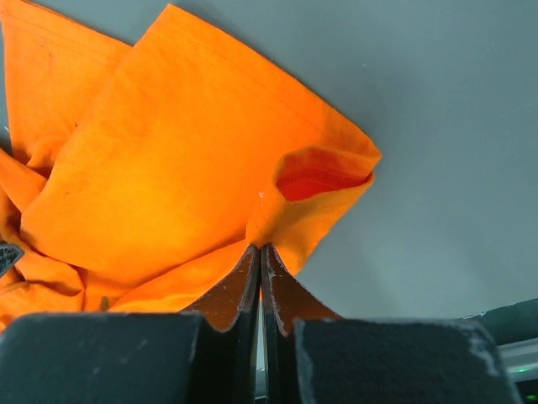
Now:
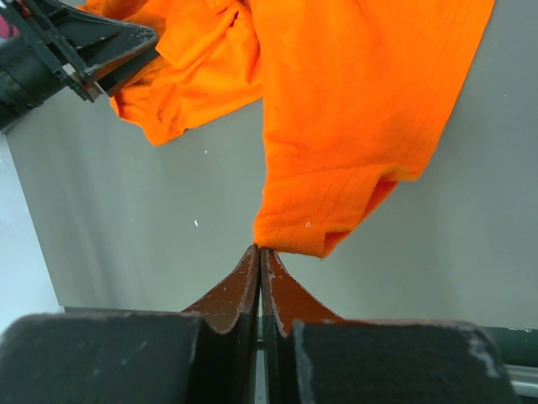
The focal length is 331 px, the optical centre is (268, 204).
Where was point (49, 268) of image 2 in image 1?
out of view
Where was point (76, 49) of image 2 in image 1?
out of view
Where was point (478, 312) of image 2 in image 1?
[429, 312]
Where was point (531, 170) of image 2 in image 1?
[424, 143]
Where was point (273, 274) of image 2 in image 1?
on the gripper
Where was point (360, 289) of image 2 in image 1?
hidden
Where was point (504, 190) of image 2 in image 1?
[406, 173]
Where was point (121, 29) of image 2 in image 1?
out of view
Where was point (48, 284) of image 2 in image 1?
out of view
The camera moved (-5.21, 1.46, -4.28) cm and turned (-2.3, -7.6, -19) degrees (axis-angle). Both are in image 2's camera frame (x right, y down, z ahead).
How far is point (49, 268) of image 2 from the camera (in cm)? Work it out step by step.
Match in image 1: out of view, so can't triangulate
Estimated depth ≈ 73.5 cm
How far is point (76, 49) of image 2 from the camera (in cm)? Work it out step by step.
Match in image 1: out of view, so can't triangulate
Estimated depth ≈ 30.3 cm
